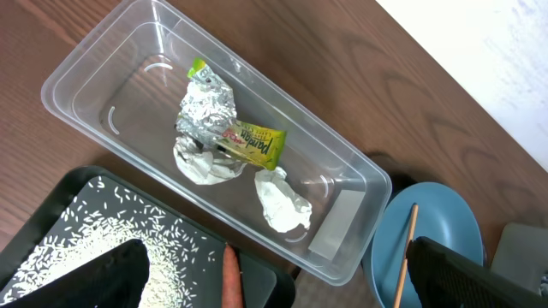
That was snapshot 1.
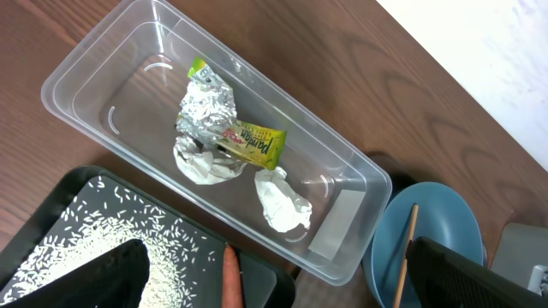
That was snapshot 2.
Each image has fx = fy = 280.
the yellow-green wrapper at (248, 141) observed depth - 32.0 cm
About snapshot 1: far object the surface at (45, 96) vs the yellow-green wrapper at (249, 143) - the yellow-green wrapper at (249, 143)
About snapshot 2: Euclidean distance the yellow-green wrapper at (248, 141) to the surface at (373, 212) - 16.1 cm
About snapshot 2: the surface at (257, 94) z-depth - 29.9 cm
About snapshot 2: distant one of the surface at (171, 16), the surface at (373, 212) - the surface at (373, 212)
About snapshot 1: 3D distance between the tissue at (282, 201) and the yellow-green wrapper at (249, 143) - 7.9 cm
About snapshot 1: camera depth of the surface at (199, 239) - 32.6 cm
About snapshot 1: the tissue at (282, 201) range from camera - 32.8 cm
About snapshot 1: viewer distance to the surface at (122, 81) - 31.4 cm
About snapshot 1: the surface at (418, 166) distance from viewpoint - 45.1 cm
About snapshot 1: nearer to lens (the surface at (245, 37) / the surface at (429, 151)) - the surface at (245, 37)
